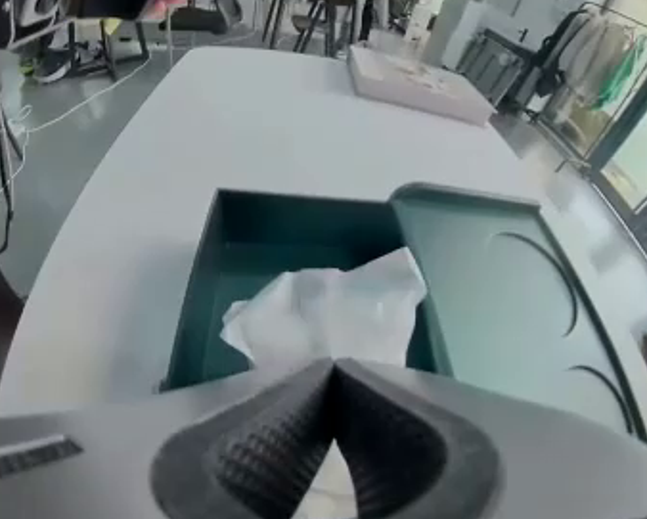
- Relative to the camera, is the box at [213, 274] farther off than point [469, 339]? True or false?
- true
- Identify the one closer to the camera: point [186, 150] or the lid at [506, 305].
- the lid at [506, 305]
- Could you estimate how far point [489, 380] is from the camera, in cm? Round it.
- 14 centimetres
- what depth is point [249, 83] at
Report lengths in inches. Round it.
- 15 inches
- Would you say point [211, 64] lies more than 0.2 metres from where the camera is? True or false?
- true
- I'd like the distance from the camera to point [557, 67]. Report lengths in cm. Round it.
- 193 centimetres
